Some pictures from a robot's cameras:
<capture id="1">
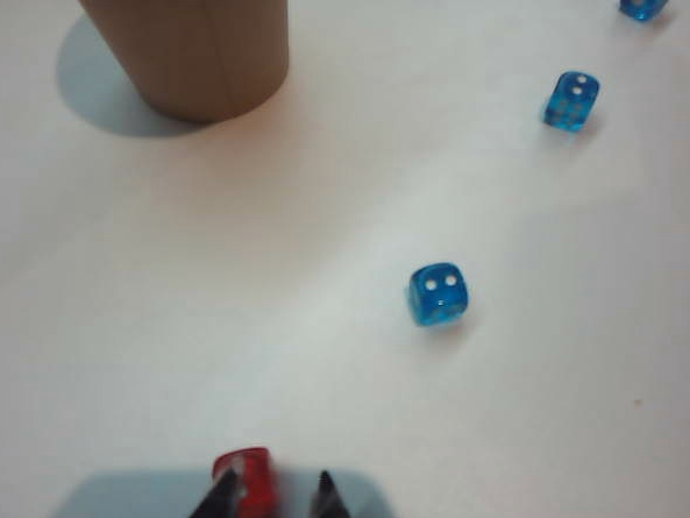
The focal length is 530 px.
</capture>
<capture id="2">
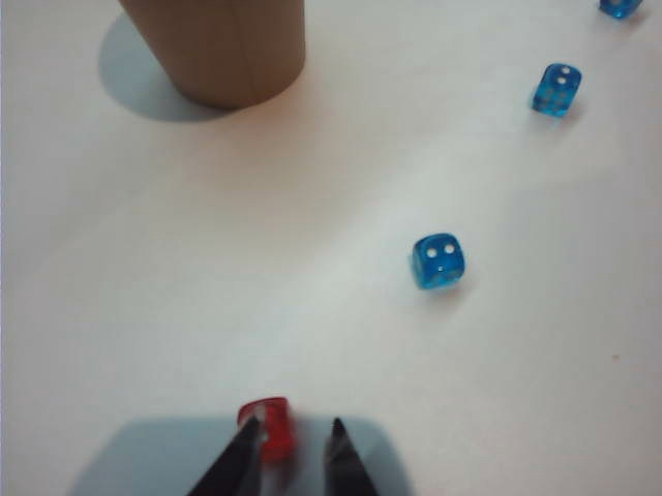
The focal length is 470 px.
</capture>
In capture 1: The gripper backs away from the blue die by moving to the left.
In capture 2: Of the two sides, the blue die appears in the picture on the right.
